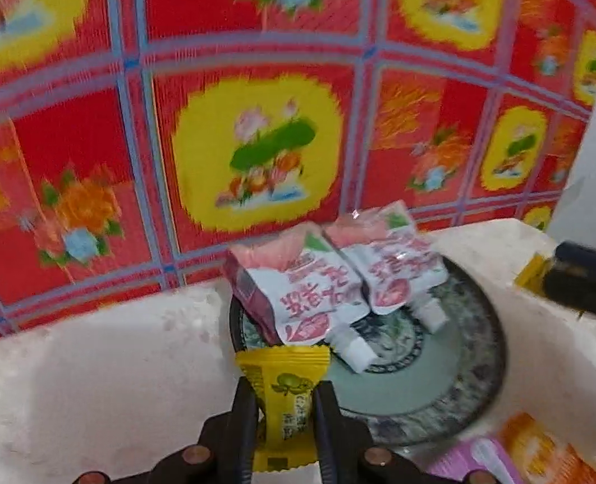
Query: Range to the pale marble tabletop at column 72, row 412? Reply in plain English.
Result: Roughly 5.7 inches from the viewpoint.
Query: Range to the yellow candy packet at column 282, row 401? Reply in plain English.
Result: Roughly 3.9 inches from the viewpoint.
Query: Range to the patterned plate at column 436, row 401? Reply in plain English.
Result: Roughly 6.4 inches from the viewpoint.
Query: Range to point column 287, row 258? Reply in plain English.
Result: Roughly 7.7 inches from the viewpoint.
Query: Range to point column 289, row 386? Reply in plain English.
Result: Roughly 4.1 inches from the viewpoint.
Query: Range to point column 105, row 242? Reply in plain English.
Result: Roughly 8.0 inches from the viewpoint.
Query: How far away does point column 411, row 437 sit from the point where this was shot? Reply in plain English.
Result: That's 5.4 inches.
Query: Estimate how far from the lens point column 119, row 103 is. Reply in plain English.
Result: Somewhere near 6.3 inches.
